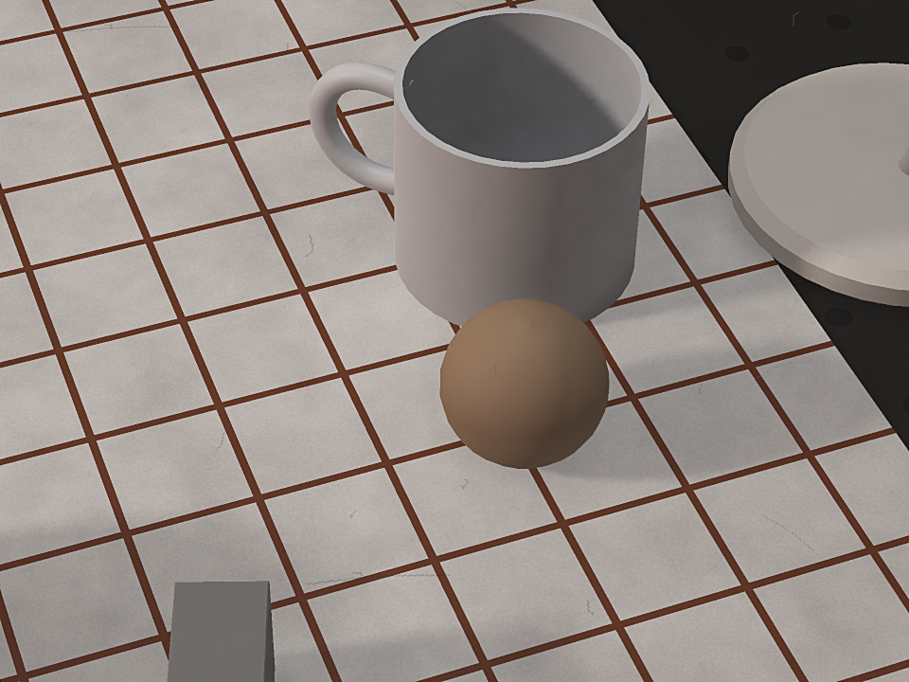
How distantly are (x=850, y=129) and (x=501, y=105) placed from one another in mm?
136

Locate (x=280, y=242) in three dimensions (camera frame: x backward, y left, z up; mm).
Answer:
(-878, 65, 37)

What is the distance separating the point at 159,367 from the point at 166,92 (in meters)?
0.155

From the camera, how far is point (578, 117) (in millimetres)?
875

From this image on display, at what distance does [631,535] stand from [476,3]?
297 millimetres

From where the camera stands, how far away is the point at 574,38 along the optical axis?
852 mm

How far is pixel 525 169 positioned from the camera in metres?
0.789

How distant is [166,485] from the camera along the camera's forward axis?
790mm

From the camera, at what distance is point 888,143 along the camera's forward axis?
0.896 meters

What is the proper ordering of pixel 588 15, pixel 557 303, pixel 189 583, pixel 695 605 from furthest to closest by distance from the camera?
1. pixel 588 15
2. pixel 557 303
3. pixel 695 605
4. pixel 189 583

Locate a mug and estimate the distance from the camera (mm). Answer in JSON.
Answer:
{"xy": [512, 114], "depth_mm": 883}

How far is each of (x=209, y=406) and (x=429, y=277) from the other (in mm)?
92

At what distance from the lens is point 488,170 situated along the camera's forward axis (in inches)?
31.16

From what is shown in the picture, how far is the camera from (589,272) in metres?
0.832

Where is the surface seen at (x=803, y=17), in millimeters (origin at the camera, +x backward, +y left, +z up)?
(-985, -146, 135)

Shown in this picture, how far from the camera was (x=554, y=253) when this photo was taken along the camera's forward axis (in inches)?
32.20

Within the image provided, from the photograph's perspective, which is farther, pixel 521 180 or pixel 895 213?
pixel 895 213

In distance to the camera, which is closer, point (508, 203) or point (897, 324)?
point (508, 203)
